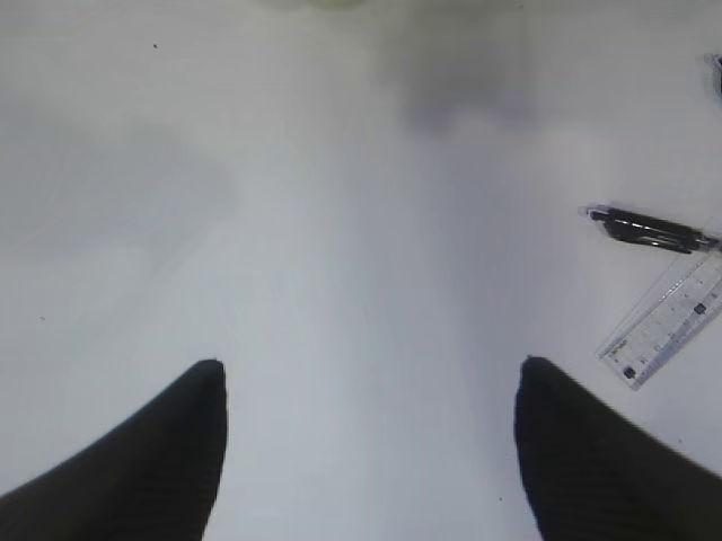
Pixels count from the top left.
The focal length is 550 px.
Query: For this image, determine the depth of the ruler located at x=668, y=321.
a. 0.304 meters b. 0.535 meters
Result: a
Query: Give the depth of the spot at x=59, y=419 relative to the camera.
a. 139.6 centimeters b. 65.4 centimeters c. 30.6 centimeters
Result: c
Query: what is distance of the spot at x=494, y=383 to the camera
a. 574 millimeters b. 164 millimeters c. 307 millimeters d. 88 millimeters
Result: c
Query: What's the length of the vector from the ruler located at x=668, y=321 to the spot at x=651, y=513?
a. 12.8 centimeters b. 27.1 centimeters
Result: b
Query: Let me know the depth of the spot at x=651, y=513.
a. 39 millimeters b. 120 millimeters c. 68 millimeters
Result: c
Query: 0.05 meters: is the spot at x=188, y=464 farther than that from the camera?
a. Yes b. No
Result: a
